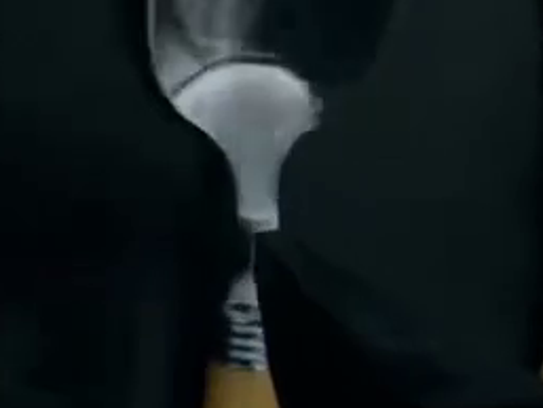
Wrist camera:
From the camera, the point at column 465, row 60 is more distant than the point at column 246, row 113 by 1 inch.
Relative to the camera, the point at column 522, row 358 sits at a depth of 7 inches.
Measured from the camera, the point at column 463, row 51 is 6 inches away.
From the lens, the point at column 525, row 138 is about 6 inches away.
